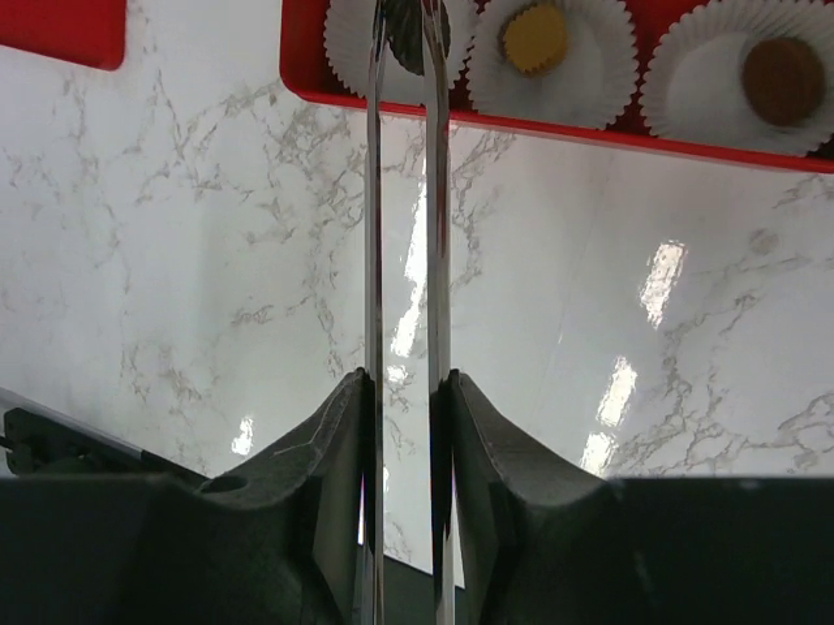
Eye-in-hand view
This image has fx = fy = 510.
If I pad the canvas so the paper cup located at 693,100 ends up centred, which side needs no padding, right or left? left
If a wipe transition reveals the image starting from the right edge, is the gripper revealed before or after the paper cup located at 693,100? after
